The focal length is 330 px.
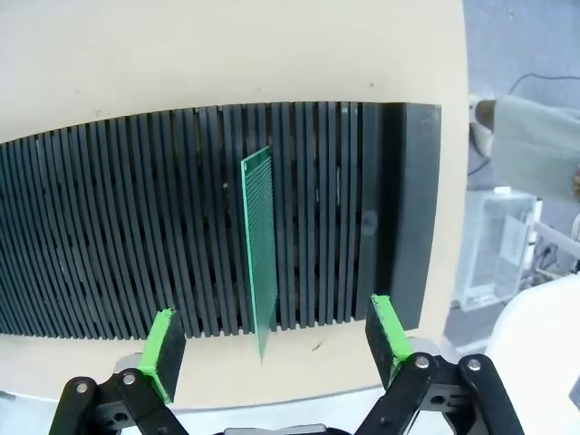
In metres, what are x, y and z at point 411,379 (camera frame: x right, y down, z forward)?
(0.035, 0.045, 0.084)

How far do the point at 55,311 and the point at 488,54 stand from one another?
5.074 feet

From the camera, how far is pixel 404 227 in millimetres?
220

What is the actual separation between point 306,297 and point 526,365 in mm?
427

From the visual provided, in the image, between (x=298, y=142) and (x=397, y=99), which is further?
(x=397, y=99)

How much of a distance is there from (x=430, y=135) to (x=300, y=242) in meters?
0.118

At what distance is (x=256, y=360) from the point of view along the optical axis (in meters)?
0.294

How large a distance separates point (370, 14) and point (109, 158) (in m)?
0.220

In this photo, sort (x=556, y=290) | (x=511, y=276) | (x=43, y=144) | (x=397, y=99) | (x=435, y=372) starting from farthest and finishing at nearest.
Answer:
(x=511, y=276) → (x=556, y=290) → (x=397, y=99) → (x=43, y=144) → (x=435, y=372)

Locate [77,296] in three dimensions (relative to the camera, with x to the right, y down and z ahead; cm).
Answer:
(-17.7, 5.9, 22.7)

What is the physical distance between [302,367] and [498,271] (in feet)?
4.906

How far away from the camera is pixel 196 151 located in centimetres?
20.8

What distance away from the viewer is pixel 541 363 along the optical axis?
0.410 m

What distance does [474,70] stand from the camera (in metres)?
1.086

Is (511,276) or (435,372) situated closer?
(435,372)

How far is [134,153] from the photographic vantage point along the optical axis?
20.0cm

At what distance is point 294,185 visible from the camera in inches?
8.89

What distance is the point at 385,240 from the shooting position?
235mm

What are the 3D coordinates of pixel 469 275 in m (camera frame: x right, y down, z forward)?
(0.833, 0.235, 1.368)

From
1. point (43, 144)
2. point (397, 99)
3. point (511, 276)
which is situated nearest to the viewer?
point (43, 144)

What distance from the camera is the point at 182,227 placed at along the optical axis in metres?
0.224

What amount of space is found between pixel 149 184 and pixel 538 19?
1842mm
